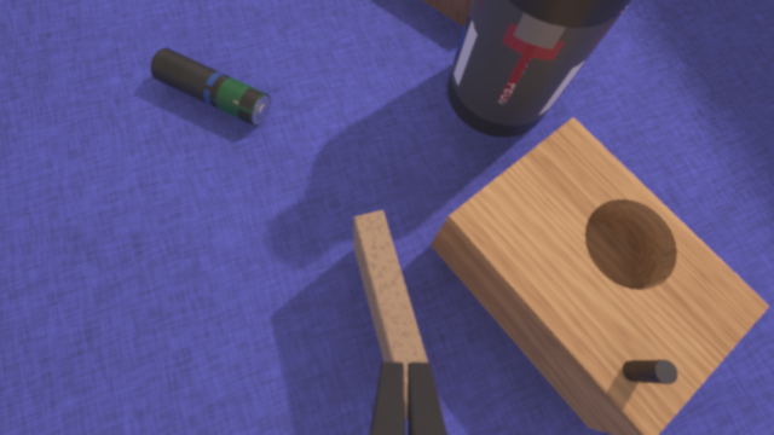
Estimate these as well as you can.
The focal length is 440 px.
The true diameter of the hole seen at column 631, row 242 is 45 millimeters.
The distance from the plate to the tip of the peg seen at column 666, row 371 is 22 millimeters.
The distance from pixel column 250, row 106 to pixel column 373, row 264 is 129 millimeters.
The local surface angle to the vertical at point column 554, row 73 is 0°.
